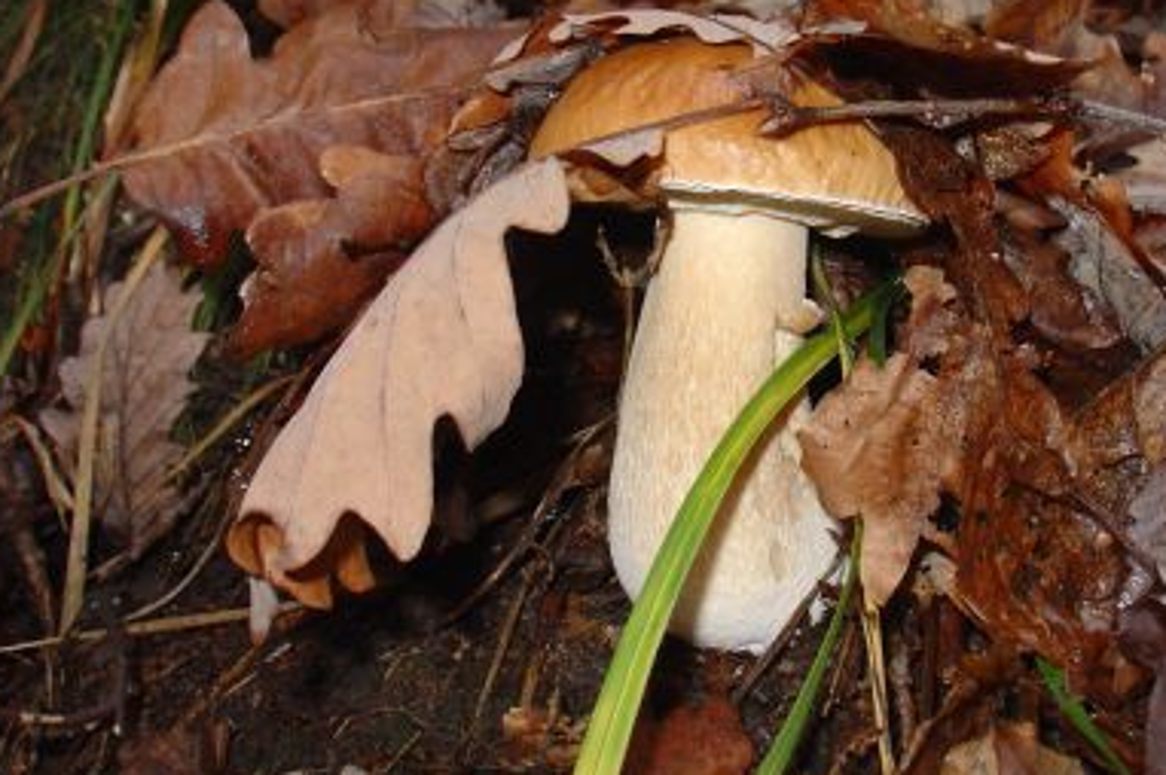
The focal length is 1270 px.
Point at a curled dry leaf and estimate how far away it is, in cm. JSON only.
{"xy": [398, 395], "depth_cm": 23.1}
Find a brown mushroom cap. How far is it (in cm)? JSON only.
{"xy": [734, 141], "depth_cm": 25.2}
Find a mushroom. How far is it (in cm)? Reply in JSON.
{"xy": [721, 315], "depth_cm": 28.5}
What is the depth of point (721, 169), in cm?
25.2
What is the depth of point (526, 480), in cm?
31.7
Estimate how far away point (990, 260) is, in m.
0.28
